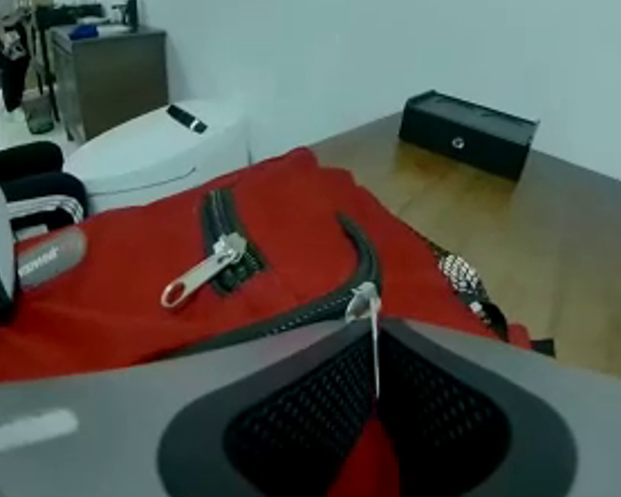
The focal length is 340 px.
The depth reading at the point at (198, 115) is 120 cm.
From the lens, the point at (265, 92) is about 111 cm away.
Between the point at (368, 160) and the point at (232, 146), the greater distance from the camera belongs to the point at (232, 146).
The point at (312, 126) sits 103 cm from the camera.
